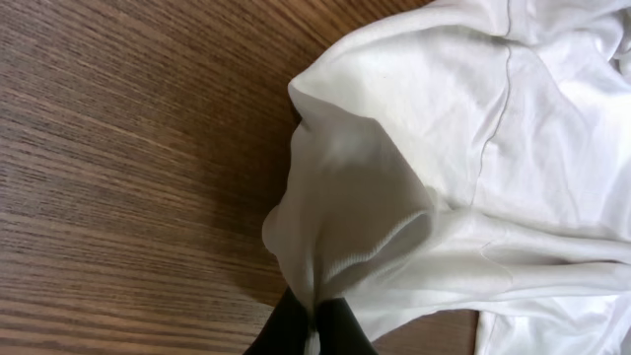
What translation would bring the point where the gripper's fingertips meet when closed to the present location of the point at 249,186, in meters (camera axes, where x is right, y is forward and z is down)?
(-0.025, 0.028, -0.031)

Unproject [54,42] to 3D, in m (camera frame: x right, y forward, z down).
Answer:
(-0.070, 0.085, -0.036)

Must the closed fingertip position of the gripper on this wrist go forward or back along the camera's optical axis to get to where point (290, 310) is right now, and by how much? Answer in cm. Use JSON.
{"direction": "back", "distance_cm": 2.4}

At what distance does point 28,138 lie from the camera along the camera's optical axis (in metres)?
0.09

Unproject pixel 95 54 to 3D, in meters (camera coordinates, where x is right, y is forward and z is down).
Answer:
(-0.062, 0.089, -0.035)

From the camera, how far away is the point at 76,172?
0.10 meters

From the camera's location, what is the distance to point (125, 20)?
0.09 meters

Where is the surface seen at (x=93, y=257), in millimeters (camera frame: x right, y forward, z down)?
(-76, 108, 27)

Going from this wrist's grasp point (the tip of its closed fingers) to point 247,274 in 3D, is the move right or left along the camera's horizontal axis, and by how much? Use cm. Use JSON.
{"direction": "left", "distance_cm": 2.9}

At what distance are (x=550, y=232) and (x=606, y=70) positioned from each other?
106 mm

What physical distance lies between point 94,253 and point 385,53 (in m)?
0.13

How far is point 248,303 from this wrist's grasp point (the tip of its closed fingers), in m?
0.06

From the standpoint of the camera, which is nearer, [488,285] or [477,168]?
[477,168]

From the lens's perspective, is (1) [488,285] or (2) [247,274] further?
(1) [488,285]

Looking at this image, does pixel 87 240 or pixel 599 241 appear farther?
pixel 599 241

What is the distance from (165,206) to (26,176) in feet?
0.13

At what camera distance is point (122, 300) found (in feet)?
0.39

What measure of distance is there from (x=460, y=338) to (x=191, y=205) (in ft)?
0.71

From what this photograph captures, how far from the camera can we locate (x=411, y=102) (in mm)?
136

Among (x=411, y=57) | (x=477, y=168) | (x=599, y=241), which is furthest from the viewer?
(x=599, y=241)

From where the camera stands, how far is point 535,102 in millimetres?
164

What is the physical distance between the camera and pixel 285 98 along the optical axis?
0.382 feet

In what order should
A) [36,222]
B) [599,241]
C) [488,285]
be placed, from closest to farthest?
[36,222] → [488,285] → [599,241]

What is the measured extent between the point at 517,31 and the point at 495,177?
0.249 ft

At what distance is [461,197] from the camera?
0.17 meters

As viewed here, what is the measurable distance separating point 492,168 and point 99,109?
0.18 meters

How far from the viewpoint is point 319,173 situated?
0.11 meters
